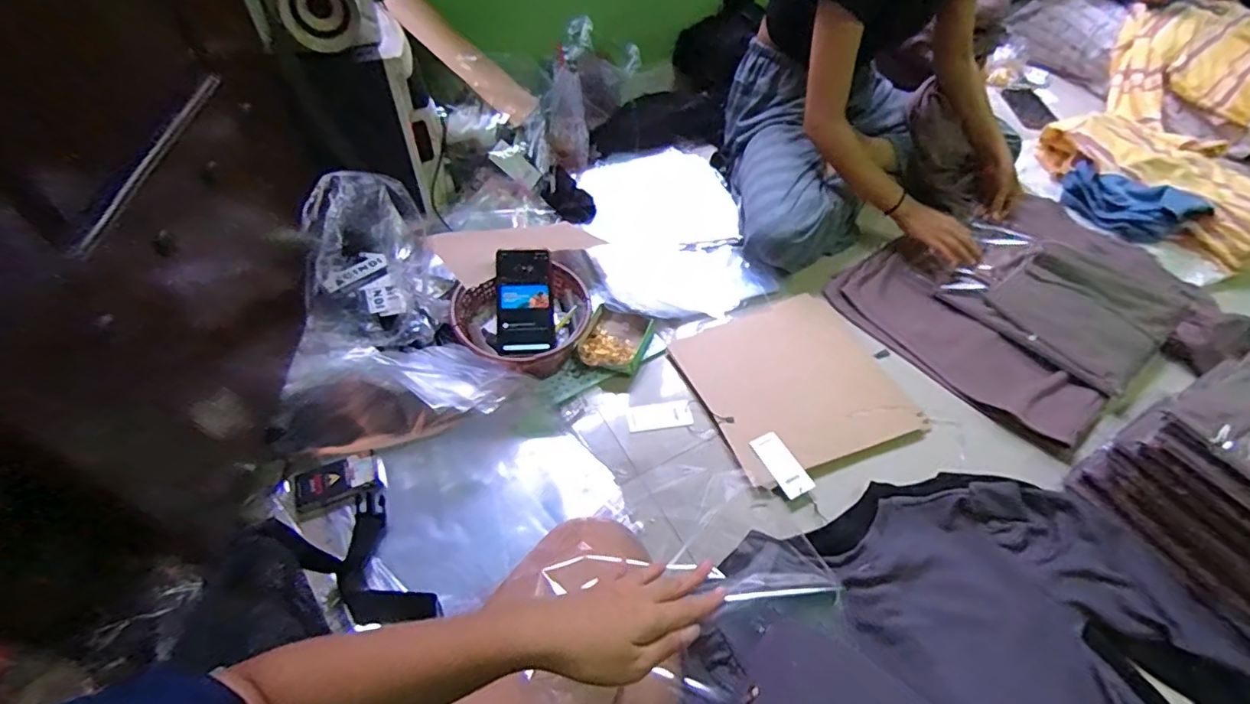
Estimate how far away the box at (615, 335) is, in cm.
84.8
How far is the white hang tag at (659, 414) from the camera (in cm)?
78.6
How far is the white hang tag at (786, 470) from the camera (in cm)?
72.8
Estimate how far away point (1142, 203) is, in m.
1.009
